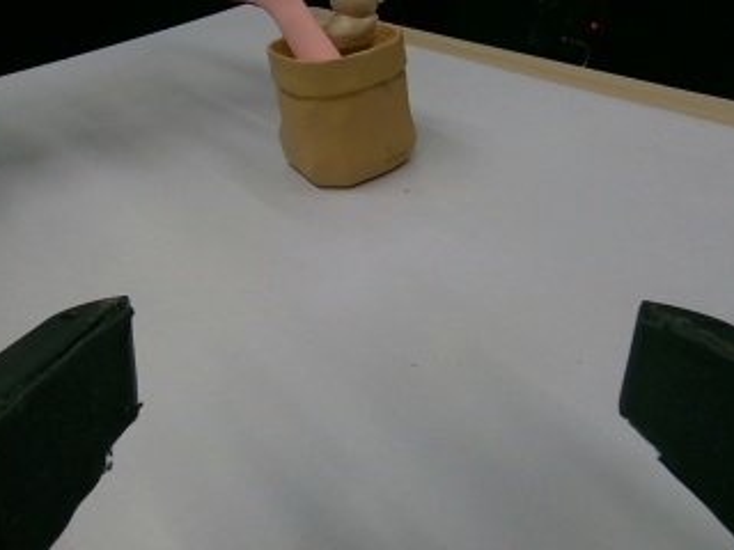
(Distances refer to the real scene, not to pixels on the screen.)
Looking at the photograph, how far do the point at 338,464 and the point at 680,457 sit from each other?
117 mm

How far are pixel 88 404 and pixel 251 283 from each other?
0.570 ft

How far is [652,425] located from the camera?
8.0cm

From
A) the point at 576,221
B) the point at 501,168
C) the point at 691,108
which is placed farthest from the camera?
the point at 691,108

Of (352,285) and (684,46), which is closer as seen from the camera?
(352,285)

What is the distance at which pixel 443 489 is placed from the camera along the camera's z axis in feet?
0.54

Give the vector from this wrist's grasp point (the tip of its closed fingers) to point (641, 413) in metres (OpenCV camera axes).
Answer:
(0.043, 0.015, -0.031)

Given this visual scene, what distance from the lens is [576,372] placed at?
0.20 metres

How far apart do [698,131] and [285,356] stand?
30.3 cm

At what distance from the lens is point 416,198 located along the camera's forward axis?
291 mm

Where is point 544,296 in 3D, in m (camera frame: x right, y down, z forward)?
(0.078, 0.010, 0.228)

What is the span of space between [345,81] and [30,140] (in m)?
0.29

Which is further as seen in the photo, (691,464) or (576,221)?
(576,221)

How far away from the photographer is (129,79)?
0.47 m

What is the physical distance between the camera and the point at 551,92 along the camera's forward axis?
38.9 centimetres

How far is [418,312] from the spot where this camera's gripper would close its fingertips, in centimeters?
11.4

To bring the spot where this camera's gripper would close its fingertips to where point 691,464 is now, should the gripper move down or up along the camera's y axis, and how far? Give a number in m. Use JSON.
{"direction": "down", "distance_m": 0.020}

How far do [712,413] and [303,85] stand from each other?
0.783 ft

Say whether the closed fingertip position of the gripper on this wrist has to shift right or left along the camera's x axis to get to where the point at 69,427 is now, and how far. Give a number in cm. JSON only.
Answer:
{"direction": "left", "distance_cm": 4.1}

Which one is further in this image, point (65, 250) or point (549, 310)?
point (65, 250)

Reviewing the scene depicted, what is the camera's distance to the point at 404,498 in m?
0.16

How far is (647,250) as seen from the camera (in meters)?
0.25

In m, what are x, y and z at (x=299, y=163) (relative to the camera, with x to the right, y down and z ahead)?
(-0.042, -0.068, 0.302)

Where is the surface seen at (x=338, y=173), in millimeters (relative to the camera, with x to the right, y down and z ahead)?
(-18, -60, 294)

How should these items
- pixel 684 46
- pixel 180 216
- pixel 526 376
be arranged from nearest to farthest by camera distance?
pixel 526 376 < pixel 180 216 < pixel 684 46

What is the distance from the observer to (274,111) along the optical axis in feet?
1.29

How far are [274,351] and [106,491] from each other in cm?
8.0
